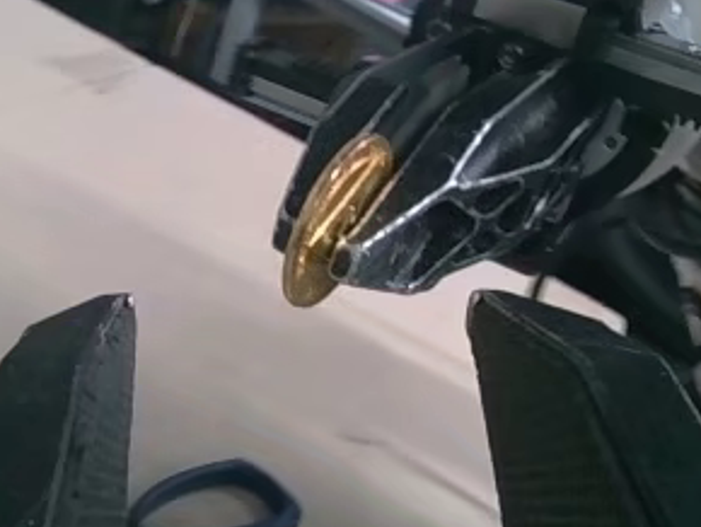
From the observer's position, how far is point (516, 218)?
154mm

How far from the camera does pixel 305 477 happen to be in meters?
0.36

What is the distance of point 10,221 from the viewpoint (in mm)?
428

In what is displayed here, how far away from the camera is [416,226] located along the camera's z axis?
4.98 inches

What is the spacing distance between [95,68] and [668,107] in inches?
21.00

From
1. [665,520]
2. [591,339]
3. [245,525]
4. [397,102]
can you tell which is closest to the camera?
[665,520]

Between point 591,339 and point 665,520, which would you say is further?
point 591,339

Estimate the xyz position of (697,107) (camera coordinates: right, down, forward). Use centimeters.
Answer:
(5.6, -2.5, 16.6)

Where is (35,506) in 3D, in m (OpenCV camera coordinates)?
(-0.021, 0.016, 0.063)

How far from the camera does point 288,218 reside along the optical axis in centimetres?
12.6

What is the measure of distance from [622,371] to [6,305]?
332 mm

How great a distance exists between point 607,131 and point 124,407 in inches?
4.51

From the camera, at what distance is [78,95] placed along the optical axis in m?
0.59

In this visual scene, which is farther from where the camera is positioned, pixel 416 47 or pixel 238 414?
pixel 238 414

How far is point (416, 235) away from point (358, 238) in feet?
0.04

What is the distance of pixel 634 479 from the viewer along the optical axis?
6.9 centimetres

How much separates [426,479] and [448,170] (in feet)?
0.94

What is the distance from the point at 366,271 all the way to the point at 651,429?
0.05 meters

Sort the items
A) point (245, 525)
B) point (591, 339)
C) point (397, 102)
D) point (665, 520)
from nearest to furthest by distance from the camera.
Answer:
point (665, 520) < point (591, 339) < point (397, 102) < point (245, 525)

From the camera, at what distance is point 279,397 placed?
400 millimetres

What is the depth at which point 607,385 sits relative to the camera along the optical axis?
7.8 centimetres

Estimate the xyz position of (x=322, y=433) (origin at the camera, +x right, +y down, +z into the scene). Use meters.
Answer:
(-0.012, 0.069, 0.391)
